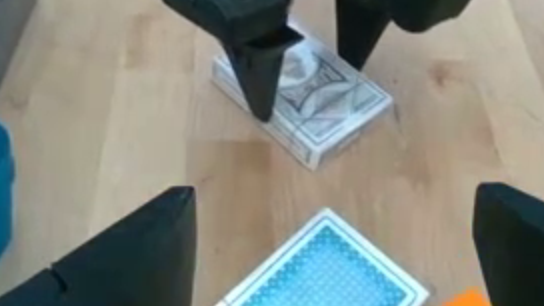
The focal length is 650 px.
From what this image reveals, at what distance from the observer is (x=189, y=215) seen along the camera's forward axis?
0.318ft

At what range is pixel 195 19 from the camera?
28.5 centimetres

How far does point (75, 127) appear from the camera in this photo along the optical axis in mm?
363

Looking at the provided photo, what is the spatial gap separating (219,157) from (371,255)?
10.1 centimetres

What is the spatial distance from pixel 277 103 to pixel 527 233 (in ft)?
0.940

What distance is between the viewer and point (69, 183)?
1.118 ft

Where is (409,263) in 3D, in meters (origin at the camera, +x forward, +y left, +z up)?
(0.338, -0.070, -0.056)

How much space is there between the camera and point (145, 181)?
347 millimetres

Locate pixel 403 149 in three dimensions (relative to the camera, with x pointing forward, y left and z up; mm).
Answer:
(384, -77, 3)

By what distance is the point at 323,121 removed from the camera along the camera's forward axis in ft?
1.203

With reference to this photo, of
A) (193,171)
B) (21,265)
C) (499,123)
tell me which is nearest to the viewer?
(21,265)

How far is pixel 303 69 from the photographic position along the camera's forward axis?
39.0 centimetres

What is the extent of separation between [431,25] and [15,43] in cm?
24.5

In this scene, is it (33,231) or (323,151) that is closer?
(33,231)

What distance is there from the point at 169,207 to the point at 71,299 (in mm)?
29

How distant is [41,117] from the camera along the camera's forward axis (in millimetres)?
364

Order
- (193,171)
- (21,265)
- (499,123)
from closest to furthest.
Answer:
1. (21,265)
2. (193,171)
3. (499,123)

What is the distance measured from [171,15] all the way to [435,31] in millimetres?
185

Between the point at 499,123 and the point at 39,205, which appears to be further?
the point at 499,123

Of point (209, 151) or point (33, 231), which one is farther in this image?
point (209, 151)

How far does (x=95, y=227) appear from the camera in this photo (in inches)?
12.90

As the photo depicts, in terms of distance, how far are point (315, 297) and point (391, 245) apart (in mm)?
62

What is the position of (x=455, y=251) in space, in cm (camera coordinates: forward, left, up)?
(34.6, -9.6, -5.1)
